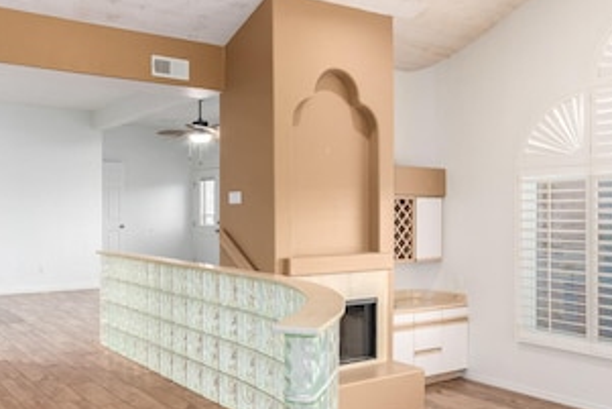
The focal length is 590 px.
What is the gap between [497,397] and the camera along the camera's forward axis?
5.41m

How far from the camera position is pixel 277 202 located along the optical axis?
496 centimetres

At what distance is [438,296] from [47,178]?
262 inches

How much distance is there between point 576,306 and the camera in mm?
5333

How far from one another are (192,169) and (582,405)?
895cm

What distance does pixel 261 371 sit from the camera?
142 inches

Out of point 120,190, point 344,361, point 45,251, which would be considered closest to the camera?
point 344,361

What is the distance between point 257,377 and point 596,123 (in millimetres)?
3490

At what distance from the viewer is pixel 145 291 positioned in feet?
15.7

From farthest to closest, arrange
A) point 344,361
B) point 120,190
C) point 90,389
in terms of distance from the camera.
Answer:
point 120,190, point 344,361, point 90,389

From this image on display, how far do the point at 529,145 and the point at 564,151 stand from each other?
0.32 metres

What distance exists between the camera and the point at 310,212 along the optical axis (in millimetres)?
5224

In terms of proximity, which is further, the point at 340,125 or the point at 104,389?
the point at 340,125

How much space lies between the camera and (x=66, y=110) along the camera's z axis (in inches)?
380

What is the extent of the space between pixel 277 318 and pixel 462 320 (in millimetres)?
3152

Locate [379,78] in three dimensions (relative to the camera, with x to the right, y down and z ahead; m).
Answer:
(0.64, -1.16, 5.67)

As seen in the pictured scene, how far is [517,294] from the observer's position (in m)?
5.70

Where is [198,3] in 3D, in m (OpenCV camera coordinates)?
(-0.96, -1.74, 5.07)

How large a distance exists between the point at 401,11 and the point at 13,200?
6.80 m

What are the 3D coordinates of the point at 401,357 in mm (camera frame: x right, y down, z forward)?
(825, 1386, 5495)

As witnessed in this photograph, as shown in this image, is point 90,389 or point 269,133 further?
point 269,133

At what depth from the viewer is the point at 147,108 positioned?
821 centimetres

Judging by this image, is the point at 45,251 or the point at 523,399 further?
the point at 45,251
